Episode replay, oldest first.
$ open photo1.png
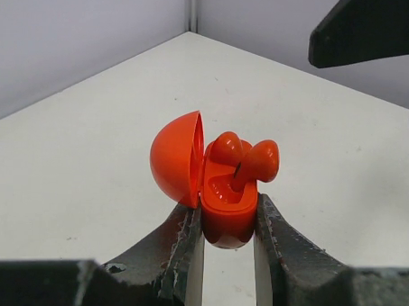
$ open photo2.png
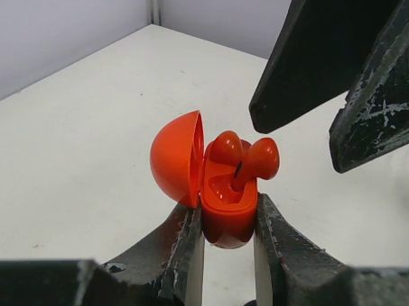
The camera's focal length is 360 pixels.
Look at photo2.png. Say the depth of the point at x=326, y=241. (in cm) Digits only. 45
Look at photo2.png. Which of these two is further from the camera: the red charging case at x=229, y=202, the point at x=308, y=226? point at x=308, y=226
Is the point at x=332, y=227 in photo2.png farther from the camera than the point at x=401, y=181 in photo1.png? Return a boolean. false
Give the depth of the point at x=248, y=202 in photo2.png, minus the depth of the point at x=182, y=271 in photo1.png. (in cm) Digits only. 5
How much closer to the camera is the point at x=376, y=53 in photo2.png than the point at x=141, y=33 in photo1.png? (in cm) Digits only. 75
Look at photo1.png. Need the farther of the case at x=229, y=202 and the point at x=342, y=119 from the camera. point at x=342, y=119
